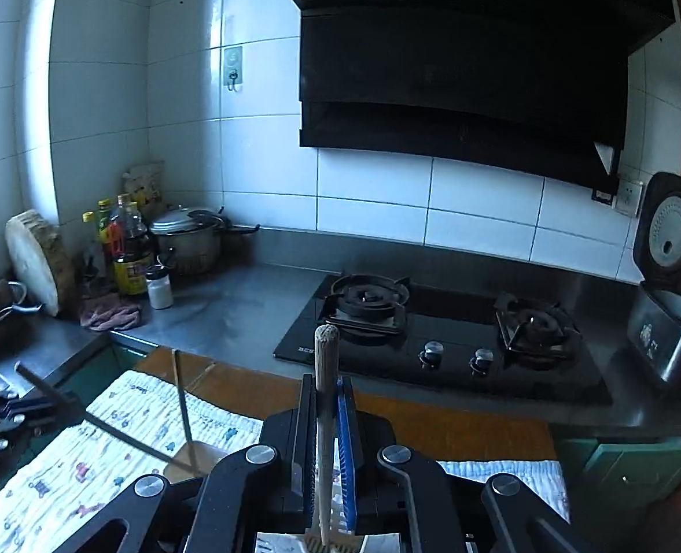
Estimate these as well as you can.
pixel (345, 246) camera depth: 106.0 centimetres
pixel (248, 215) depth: 112.6 centimetres
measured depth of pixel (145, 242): 87.9 centimetres
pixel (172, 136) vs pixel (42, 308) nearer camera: pixel (42, 308)
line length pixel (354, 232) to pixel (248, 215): 35.2 centimetres
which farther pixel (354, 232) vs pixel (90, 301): pixel (354, 232)
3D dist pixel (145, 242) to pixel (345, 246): 58.1 centimetres
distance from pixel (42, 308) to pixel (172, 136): 73.4 centimetres
